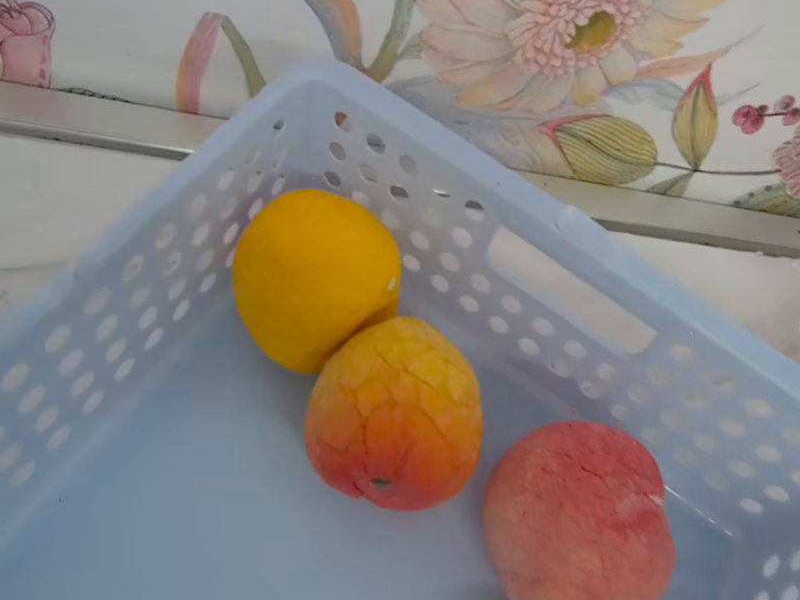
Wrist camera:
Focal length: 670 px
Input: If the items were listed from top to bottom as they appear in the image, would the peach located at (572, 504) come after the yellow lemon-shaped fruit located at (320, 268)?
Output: yes
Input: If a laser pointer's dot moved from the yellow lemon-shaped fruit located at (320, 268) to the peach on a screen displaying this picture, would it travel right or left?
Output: right
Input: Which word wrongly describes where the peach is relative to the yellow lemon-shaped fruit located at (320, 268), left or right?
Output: left
